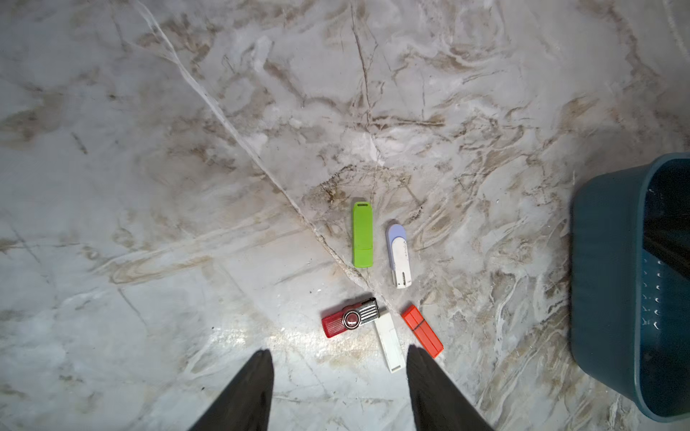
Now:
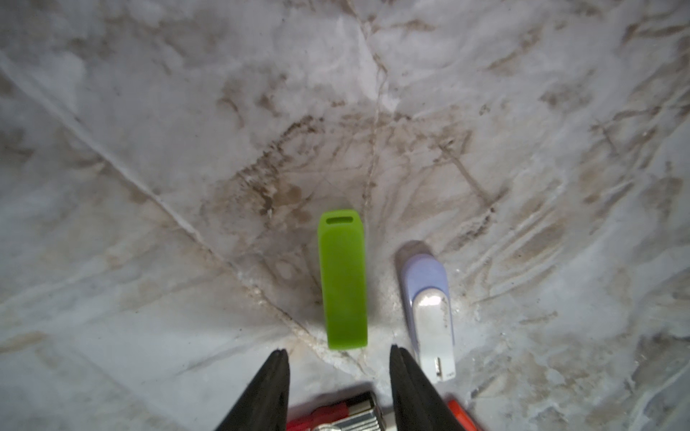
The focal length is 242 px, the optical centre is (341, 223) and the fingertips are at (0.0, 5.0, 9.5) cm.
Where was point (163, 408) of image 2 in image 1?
[261, 307]
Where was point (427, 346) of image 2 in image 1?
[398, 265]
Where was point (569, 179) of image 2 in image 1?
[449, 197]
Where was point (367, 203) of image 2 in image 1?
[372, 201]
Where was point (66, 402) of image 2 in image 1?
[207, 301]
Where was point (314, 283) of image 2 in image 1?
[348, 236]
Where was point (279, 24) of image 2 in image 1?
[342, 132]
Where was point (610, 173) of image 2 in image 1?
[463, 196]
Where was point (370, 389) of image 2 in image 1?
[372, 296]
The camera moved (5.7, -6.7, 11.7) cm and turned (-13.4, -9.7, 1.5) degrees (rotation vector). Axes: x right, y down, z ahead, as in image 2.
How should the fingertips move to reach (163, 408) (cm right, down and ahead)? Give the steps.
In image 1: (261, 307)
Lens distortion: small
Corrected for the turn = (261, 307) rotated by (13.4, 9.7, -1.5) degrees = (309, 247)
Shift in y = 247 - 408 = -161 px
Pixels from centre = 247 - 223 = 24 px
Depth = (focal length × move down - pixels from centre × move ahead) / shift = (242 × (-6.7) - 24 × 11.7) / (-161) = (-1621.4 - 280.8) / (-161) = -1902.2 / (-161) = 11.8 cm
Right of the camera ≈ -8.7 cm
Down from the camera ≈ 8.5 cm
Offset = (right, down, depth) - fingertips = (-8.7, 8.5, 11.8) - (0.0, 5.0, 9.5) = (-8.7, 3.5, 2.3) cm
Is that point where the fingertips would close? no
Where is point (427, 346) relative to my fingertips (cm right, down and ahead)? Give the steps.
In image 1: (398, 265)
Lens distortion: small
Corrected for the turn = (398, 265) rotated by (13.4, 9.7, -1.5) degrees = (443, 206)
Shift in y = 206 - 346 = -140 px
Pixels from centre = 206 - 223 = -17 px
Depth = (focal length × move down - pixels from centre × move ahead) / shift = (242 × (-6.7) - (-17) × 11.7) / (-140) = (-1621.4 - (-198.9)) / (-140) = -1422.5 / (-140) = 10.2 cm
Right of the camera ≈ 3.6 cm
Down from the camera ≈ 4.8 cm
Offset = (right, down, depth) - fingertips = (3.6, 4.8, 10.2) - (0.0, 5.0, 9.5) = (3.6, -0.2, 0.7) cm
Is that point where the fingertips would close? maybe
